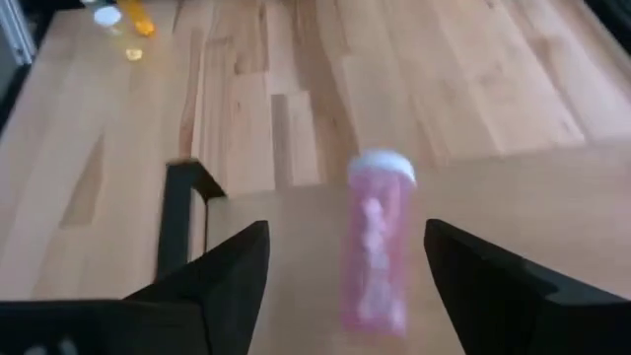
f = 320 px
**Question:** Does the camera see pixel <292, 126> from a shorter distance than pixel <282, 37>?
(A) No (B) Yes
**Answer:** (B) Yes

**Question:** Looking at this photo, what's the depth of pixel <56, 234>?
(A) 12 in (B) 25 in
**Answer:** (A) 12 in

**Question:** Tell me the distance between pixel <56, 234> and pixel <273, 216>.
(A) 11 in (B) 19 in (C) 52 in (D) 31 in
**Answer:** (A) 11 in

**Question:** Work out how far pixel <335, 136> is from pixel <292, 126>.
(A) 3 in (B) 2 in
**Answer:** (B) 2 in

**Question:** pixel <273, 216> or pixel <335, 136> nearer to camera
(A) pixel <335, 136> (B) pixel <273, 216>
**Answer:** (B) pixel <273, 216>

